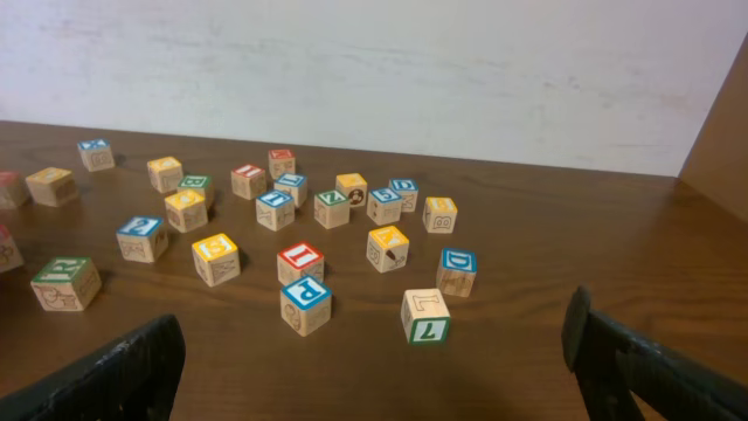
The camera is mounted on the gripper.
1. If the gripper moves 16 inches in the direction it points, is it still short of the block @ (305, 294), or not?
No
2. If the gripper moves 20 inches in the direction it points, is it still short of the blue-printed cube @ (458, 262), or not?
No
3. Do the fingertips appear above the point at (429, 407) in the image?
Yes
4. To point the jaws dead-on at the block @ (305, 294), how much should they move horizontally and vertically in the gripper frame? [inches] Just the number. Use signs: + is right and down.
-2.0, 4.3
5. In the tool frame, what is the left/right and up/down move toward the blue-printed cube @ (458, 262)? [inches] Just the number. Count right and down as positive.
3.1, 4.6
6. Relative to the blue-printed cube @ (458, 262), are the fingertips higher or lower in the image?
Lower
